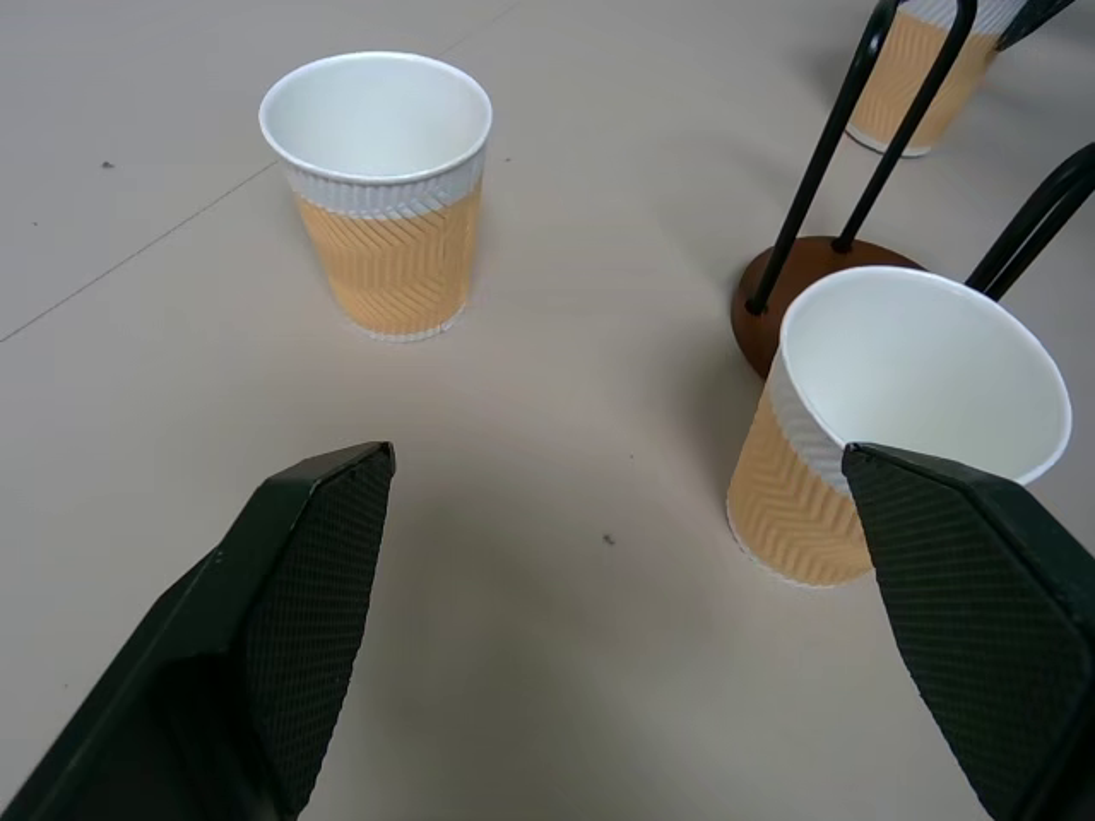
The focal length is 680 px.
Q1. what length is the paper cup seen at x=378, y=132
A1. approximately 10.0cm

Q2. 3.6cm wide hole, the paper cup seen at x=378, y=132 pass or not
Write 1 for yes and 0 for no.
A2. 0

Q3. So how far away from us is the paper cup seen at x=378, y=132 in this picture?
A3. approximately 25.5cm

